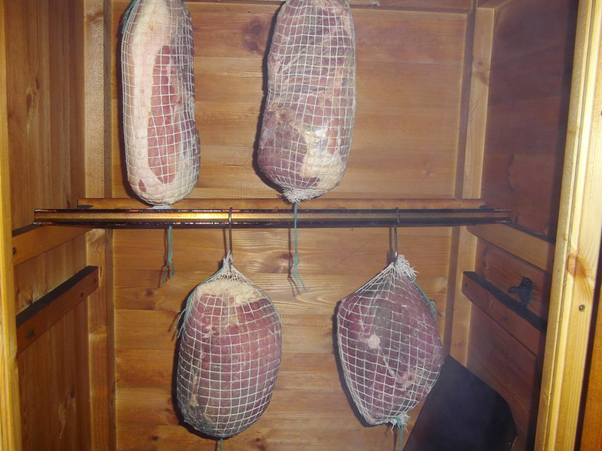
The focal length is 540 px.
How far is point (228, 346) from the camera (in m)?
0.802
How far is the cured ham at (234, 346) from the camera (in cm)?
86.5
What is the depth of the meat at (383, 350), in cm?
87.8
